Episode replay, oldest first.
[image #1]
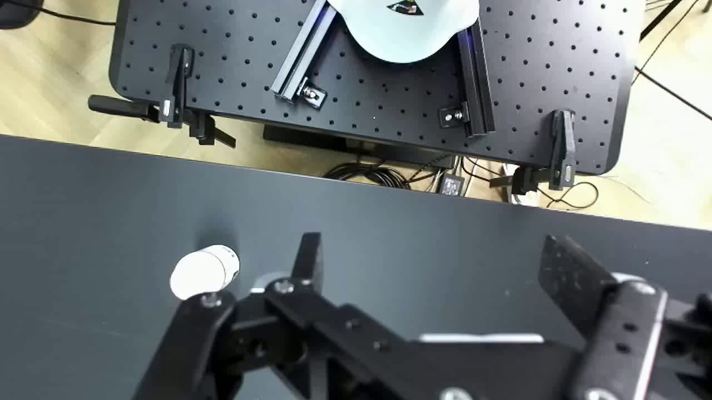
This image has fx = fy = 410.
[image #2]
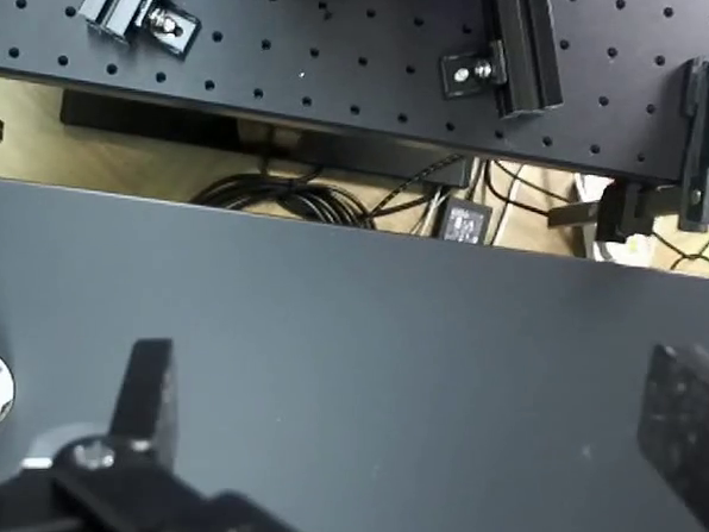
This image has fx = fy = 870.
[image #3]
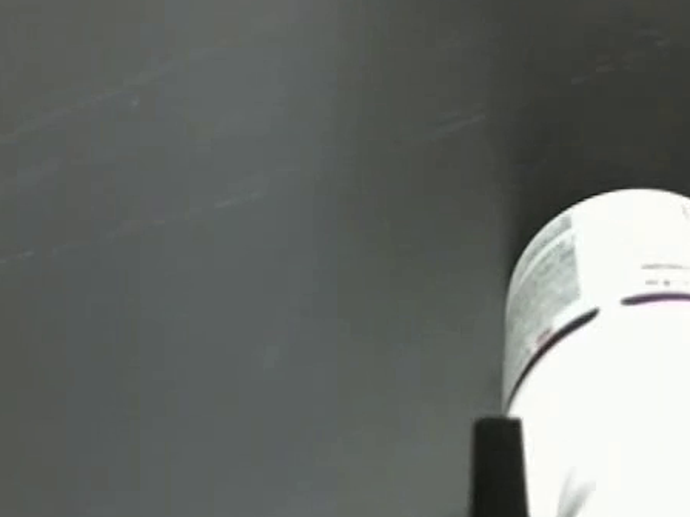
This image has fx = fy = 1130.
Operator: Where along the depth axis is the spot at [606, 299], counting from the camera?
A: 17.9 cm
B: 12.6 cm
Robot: A: 17.9 cm
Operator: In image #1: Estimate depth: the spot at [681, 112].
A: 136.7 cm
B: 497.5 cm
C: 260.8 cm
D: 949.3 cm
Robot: A: 136.7 cm
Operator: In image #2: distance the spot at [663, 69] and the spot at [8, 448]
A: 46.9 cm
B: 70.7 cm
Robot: A: 46.9 cm
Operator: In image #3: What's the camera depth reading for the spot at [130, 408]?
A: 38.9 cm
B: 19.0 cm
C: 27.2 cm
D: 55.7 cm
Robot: C: 27.2 cm
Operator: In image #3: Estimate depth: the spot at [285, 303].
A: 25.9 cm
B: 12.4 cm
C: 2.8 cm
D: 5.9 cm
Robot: A: 25.9 cm
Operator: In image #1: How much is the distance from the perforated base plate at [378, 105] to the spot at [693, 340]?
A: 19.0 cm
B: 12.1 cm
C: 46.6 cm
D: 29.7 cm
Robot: C: 46.6 cm
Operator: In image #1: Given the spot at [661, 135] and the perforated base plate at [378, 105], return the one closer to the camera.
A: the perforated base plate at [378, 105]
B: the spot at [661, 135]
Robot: A: the perforated base plate at [378, 105]
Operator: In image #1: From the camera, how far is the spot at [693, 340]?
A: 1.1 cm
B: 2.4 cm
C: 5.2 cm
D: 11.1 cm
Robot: D: 11.1 cm
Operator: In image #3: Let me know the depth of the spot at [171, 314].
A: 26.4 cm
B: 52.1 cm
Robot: A: 26.4 cm
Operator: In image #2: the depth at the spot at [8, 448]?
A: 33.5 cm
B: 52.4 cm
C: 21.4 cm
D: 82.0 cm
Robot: B: 52.4 cm
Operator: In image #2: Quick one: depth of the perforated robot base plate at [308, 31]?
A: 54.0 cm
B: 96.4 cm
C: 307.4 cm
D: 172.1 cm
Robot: A: 54.0 cm
